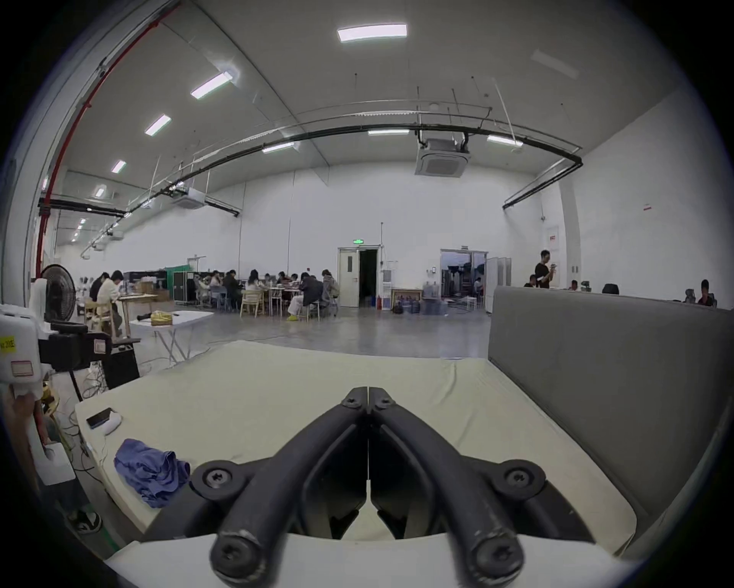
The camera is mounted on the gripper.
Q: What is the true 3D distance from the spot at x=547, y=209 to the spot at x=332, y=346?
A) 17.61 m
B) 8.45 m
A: B) 8.45 m
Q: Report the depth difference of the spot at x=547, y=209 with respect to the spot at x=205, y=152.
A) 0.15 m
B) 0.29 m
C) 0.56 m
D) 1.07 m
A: D) 1.07 m
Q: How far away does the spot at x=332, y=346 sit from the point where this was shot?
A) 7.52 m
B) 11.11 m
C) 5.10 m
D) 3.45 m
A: D) 3.45 m
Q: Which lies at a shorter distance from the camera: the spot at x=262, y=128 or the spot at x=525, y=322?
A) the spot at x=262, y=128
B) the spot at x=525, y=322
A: B) the spot at x=525, y=322
